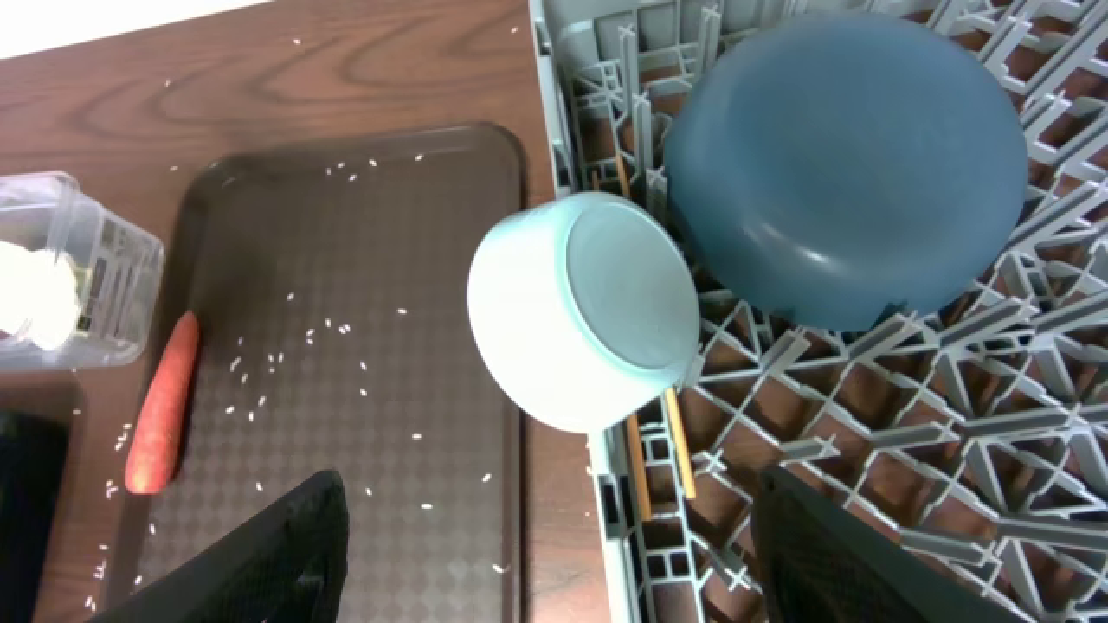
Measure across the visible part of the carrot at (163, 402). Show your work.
True span ≈ 13.3 cm
Edge pixels: (144, 493), (183, 316)
Apparent span = √((183 − 144)² + (493 − 316)²) = 181 px
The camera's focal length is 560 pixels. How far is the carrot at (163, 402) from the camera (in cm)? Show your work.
Depth = focal length × true span ÷ apparent span = 560 × 13.3 ÷ 181 = 41.1 cm
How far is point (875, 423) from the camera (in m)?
0.341
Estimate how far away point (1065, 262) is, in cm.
33.9
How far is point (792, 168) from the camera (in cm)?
29.0
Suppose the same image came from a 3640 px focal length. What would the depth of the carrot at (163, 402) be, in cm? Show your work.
Depth = focal length × true span ÷ apparent span = 3640 × 13.3 ÷ 181 = 267.5 cm
